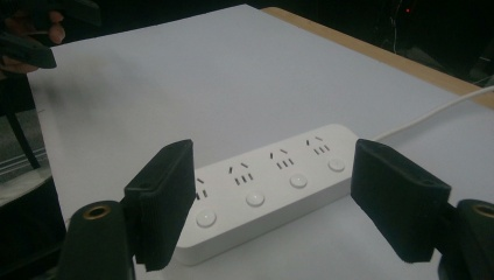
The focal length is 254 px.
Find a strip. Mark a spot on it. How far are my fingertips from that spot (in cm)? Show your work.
Where the fingertips would meet: pixel (266, 154), depth ~ 11.2 cm
Strip: pixel (274, 175), depth ~ 22.4 cm
Forward = object depth - fingertip depth = 22.4 - 11.2 = 11.2 cm
Right of the fingertips ~ 1.6 cm
Down from the fingertips ~ 2.5 cm
Distance = sqrt(forward**2 + right**2 + down**2) = sqrt(11.2**2 + 1.6**2 + 2.5**2) = 11.6 cm
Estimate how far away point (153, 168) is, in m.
0.08
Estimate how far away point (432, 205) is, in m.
0.07
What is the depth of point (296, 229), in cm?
22.2
